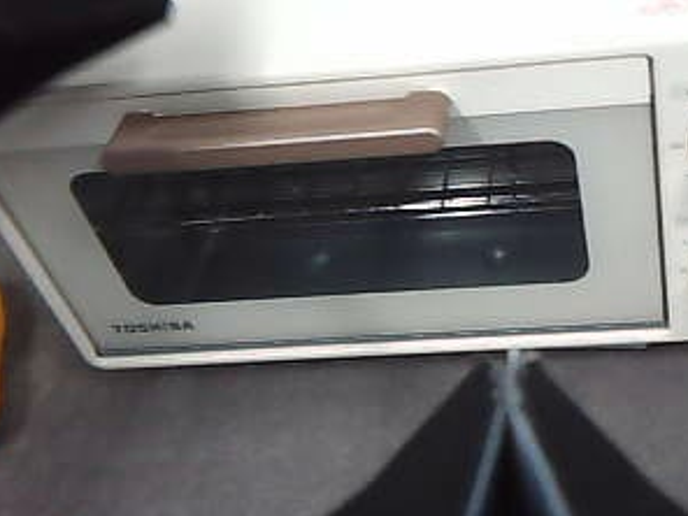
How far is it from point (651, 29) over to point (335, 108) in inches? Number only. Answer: 4.9
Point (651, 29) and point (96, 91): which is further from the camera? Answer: point (96, 91)
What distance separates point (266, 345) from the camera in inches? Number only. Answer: 21.2
